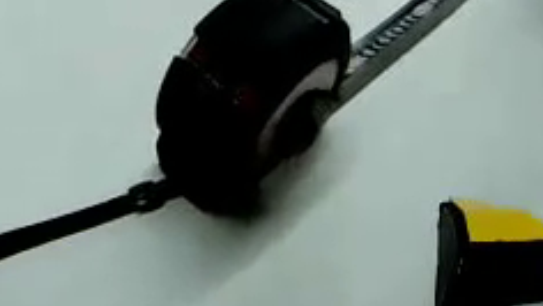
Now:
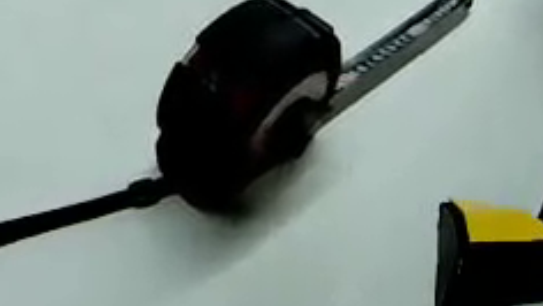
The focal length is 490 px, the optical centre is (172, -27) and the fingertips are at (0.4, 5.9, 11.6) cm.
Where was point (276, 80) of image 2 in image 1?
[283, 73]
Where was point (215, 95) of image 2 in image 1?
[218, 90]
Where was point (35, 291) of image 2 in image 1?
[40, 303]
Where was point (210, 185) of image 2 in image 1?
[217, 187]
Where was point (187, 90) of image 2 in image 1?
[187, 86]
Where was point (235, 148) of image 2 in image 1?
[243, 146]
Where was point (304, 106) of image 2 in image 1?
[313, 97]
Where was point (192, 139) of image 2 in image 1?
[194, 137]
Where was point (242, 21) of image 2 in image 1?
[244, 10]
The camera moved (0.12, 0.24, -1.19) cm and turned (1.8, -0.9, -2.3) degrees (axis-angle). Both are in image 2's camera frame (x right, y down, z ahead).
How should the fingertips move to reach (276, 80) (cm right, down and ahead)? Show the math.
Match in image 1: (283, 73)
Lens distortion: small
Without the rotation = (283, 73) rotated by (-1.8, 0.9, 2.3) degrees = (287, 94)
Shift in y = 94 − 80 = 14 px
Pixels from centre = 94 − (-27) = 121 px
Depth = (focal length × move down − pixels from centre × move ahead) / shift = (490 × 0.24 − 121 × (-1.19)) / 14 = (117.6 − (-143.99)) / 14 = 261.59 / 14 = 18.7 cm
Right of the camera ≈ 4.1 cm
Down from the camera ≈ 4.3 cm
From the fingertips = (right, down, depth) − fingertips = (4.1, 4.3, 18.7) − (0.4, 5.9, 11.6) = (3.7, -1.6, 7.1) cm
Would closing now pinch that exact spot? no
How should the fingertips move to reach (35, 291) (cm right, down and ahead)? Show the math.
Match in image 1: (40, 303)
Lens distortion: too large to triangulate
Depth by eye ≈ 15.5 cm
Right of the camera ≈ -5.3 cm
Down from the camera ≈ 12.3 cm
From the fingertips = (right, down, depth) − fingertips = (-5.3, 12.3, 15.5) − (0.4, 5.9, 11.6) = (-5.7, 6.4, 3.9) cm
Would closing now pinch that exact spot? no
